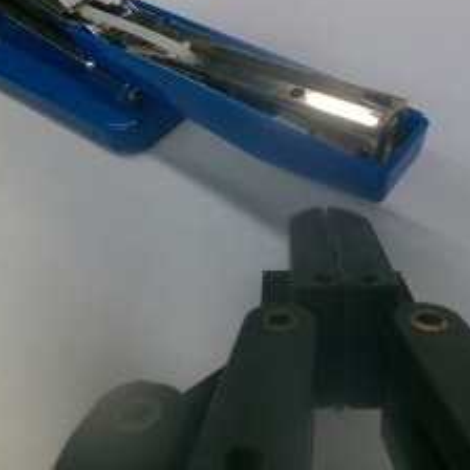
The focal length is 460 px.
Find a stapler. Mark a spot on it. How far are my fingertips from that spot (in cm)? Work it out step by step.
Where the fingertips would meet: at (320, 244), depth ≈ 11.2 cm
Stapler: at (122, 68), depth ≈ 14.1 cm
Forward = object depth - fingertip depth = 14.1 - 11.2 = 2.9 cm
Right of the fingertips ≈ -5.9 cm
Down from the fingertips ≈ -5.3 cm
Total distance = √(forward² + right² + down²) = √(2.9² + (-5.9)² + (-5.3)²) = 8.4 cm
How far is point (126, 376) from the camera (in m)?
0.11
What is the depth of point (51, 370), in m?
0.11
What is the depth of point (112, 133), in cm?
14.8
